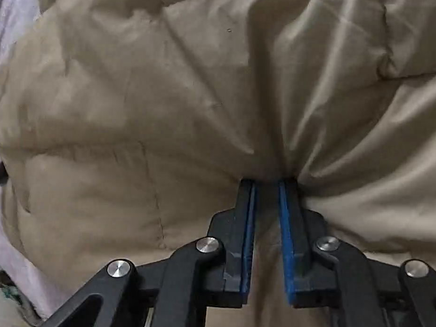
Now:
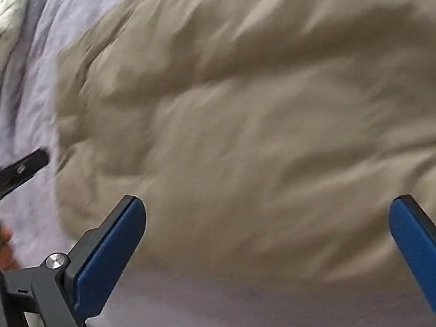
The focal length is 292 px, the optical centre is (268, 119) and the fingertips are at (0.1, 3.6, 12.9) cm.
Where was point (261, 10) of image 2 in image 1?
[58, 100]
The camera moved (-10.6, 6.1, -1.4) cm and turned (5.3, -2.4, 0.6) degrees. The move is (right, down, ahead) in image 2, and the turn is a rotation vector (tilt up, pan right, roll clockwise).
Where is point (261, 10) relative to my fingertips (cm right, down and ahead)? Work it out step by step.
In image 1: (58, 100)
Lens distortion: too large to triangulate
Depth by eye ≈ 15.2 cm
Right of the camera ≈ -0.4 cm
Down from the camera ≈ -6.0 cm
Offset = (right, down, depth) - fingertips = (-0.4, -6.0, 15.2) - (0.1, 3.6, 12.9) = (-0.5, -9.6, 2.3) cm
Between the fingers? no
